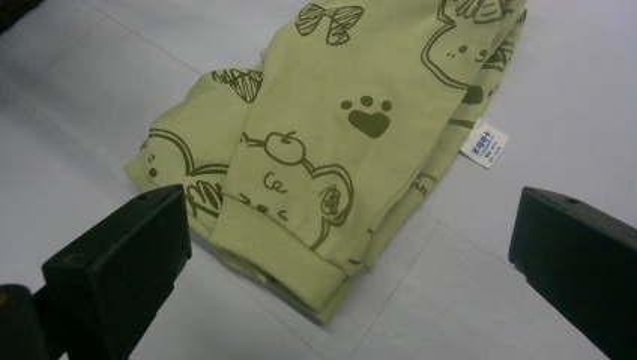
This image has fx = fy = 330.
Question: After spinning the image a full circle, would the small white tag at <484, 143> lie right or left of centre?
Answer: right

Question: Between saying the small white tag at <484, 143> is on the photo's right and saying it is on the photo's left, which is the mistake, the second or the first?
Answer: the second

